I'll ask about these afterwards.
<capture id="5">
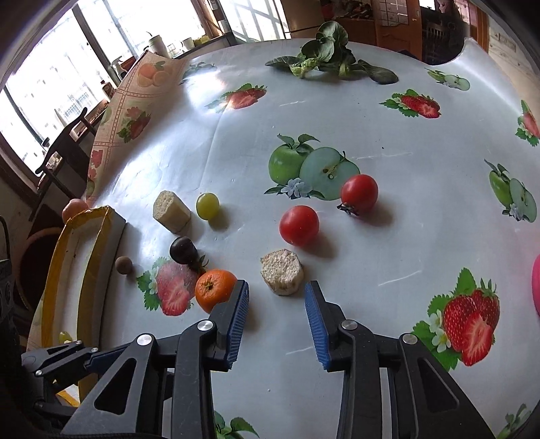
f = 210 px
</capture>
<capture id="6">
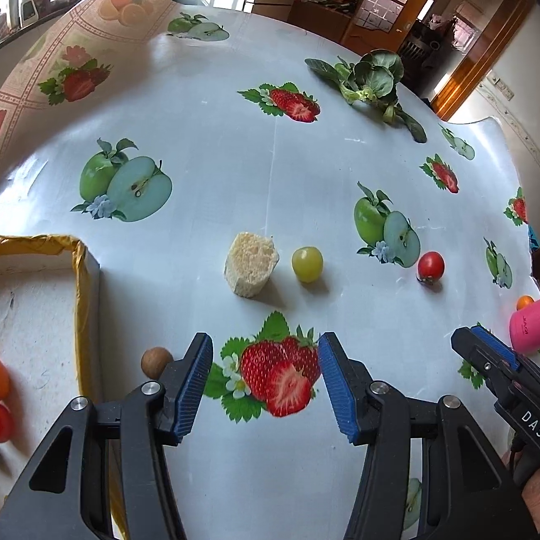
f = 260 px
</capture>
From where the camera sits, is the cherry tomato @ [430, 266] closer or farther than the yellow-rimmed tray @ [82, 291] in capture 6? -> Farther.
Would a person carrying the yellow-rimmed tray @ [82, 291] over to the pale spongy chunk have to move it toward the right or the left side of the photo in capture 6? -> Right.
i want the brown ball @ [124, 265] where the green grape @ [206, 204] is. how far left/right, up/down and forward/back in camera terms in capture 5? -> Right by 10.5 cm / up by 6.3 cm / forward by 0.2 cm.
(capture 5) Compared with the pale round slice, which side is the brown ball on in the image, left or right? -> Left.
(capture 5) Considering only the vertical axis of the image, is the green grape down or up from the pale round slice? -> Up.
